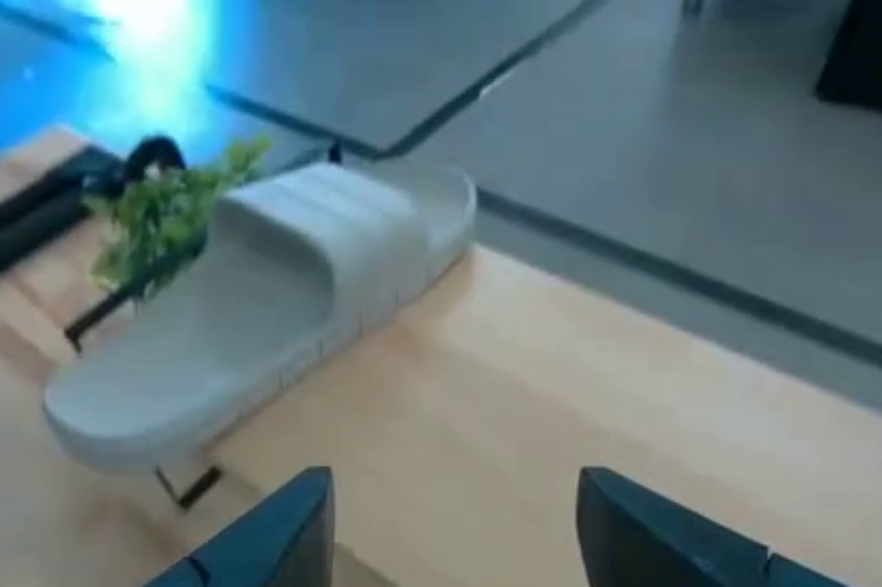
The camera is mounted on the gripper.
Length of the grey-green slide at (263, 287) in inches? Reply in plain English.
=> End to end, the grey-green slide at (263, 287) spans about 9.7 inches.
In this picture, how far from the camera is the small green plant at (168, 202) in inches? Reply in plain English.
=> From where the picture was taken, the small green plant at (168, 202) is about 18.6 inches away.
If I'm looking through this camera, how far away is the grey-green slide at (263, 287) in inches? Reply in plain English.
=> The camera is separated from the grey-green slide at (263, 287) by 14.2 inches.
